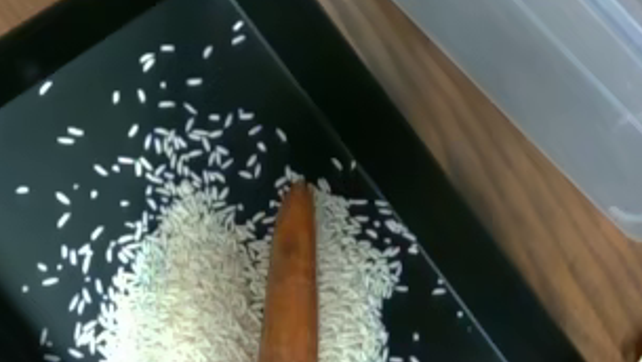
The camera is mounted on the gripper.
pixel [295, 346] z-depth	10.7 inches
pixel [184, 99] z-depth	11.6 inches
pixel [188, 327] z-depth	10.9 inches
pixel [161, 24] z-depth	11.7 inches
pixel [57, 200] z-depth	10.6 inches
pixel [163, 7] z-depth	11.7 inches
